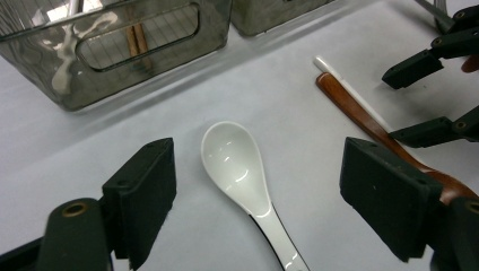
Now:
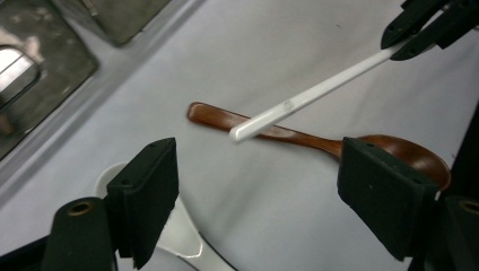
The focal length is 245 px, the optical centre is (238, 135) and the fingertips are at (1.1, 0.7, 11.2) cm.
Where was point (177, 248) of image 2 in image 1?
[250, 207]
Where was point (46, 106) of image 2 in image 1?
[177, 60]
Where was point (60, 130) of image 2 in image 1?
[180, 81]
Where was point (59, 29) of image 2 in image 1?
[228, 5]
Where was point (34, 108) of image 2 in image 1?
[169, 58]
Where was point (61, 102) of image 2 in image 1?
[188, 61]
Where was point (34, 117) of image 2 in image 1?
[168, 64]
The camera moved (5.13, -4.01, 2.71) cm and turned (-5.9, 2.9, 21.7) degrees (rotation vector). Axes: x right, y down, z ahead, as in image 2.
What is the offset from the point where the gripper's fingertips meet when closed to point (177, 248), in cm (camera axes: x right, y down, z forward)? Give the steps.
In image 1: (250, 207)
Lens distortion: small
With the camera's turn undone = (250, 207) rotated by (5.9, -2.9, -21.7) degrees = (258, 174)
Disparity in x = 258 - 177 = 81 px
Pixels from centre = 258 - 238 = 20 px
Depth = (focal length * move right - pixels from centre * move ahead) / disparity = (245 * 5.13 - 20 * 2.71) / 81 = (1256.85 - 54.2) / 81 = 1202.65 / 81 = 14.8 cm
Right of the camera = (x - centre x) * depth / focal length = (177 - 238) * 14.8 / 245 = -3.7 cm
Down from the camera = (y - centre y) * depth / focal length = (248 - 135) * 14.8 / 245 = 6.8 cm
Offset = (right, down, depth) - fingertips = (-3.7, 6.8, 14.8) - (1.1, 0.7, 11.2) = (-4.8, 6.1, 3.6) cm
Between the fingers? no
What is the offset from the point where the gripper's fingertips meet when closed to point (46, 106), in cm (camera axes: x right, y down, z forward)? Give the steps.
In image 1: (177, 60)
Lens distortion: small
With the camera's turn undone = (177, 60) rotated by (5.9, -2.9, -21.7) degrees = (132, 63)
Disparity in x = 132 - 46 = 86 px
Pixels from centre = 132 - 238 = -106 px
Depth = (focal length * move right - pixels from centre * move ahead) / disparity = (245 * 5.13 - (-106) * 2.71) / 86 = (1256.85 - (-287.26)) / 86 = 1544.11 / 86 = 18.0 cm
Right of the camera = (x - centre x) * depth / focal length = (46 - 238) * 18.0 / 245 = -14.1 cm
Down from the camera = (y - centre y) * depth / focal length = (106 - 135) * 18.0 / 245 = -2.1 cm
Offset = (right, down, depth) - fingertips = (-14.1, -2.1, 18.0) - (1.1, 0.7, 11.2) = (-15.2, -2.8, 6.8) cm
Between the fingers? no
